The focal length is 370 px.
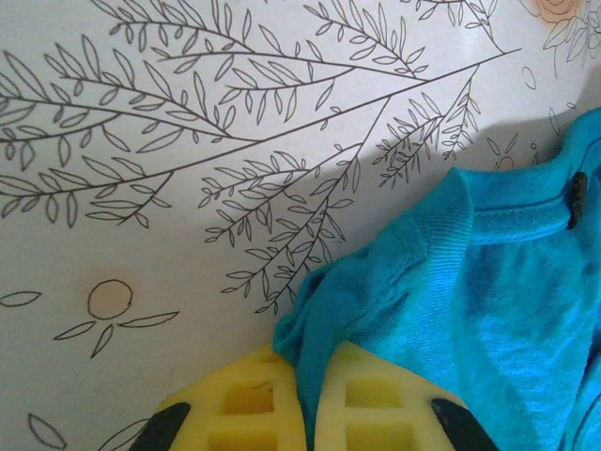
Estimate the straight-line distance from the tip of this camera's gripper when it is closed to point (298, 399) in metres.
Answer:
0.028

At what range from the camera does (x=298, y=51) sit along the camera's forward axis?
3.38 inches

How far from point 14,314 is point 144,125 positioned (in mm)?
42

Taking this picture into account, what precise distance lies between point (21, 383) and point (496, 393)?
0.126 metres

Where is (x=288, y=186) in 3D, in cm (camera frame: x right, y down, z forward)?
(-0.4, -1.0, 8.9)

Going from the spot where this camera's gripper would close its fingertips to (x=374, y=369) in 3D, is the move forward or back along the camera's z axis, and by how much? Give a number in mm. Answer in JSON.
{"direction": "back", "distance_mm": 20}

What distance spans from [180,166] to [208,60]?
0.023 metres

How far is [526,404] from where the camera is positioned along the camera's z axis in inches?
4.68

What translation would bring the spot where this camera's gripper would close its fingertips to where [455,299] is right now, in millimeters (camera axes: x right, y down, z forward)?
(42, -13, 12)

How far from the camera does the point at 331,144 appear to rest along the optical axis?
0.094m

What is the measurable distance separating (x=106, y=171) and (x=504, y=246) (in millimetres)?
111

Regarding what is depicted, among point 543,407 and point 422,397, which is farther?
point 543,407

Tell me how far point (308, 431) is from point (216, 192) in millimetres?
51

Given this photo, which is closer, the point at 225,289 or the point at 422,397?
the point at 422,397

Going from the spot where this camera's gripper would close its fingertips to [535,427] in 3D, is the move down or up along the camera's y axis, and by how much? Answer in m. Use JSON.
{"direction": "down", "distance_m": 0.033}

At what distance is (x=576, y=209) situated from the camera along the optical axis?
0.121 metres

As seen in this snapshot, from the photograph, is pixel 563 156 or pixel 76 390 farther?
pixel 563 156

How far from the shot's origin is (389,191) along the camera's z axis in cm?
10.6

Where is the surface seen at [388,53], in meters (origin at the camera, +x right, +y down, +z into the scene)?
(0.023, -0.047, 0.099)

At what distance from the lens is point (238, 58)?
0.079 meters

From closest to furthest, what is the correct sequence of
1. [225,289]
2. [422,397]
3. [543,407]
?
1. [422,397]
2. [225,289]
3. [543,407]

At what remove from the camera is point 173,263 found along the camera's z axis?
0.257ft

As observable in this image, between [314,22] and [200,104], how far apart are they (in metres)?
0.035

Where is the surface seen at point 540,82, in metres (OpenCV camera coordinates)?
(0.089, -0.054, 0.136)

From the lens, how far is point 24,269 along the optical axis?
0.214 ft

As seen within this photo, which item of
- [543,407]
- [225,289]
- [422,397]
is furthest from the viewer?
[543,407]

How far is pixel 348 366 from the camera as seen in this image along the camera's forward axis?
0.076m
